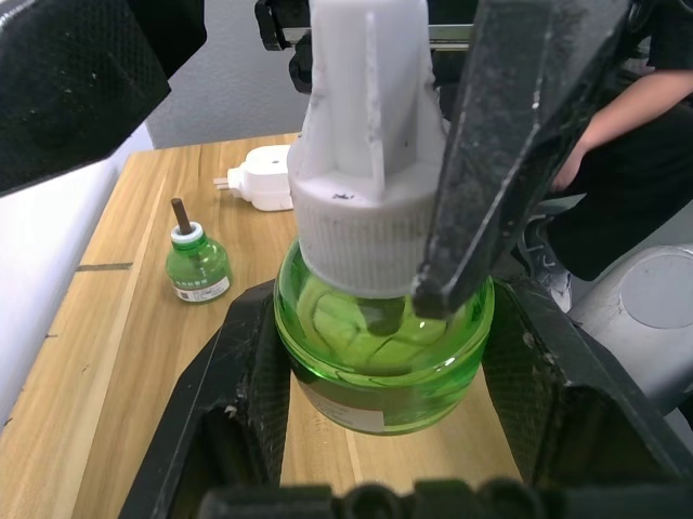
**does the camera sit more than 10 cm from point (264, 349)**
no

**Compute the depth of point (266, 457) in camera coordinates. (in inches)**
around 2.6 in

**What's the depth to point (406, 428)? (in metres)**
around 0.079 m

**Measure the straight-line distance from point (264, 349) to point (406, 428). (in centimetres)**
around 3.1 cm

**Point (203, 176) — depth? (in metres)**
around 0.463 m

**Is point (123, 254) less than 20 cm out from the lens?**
no

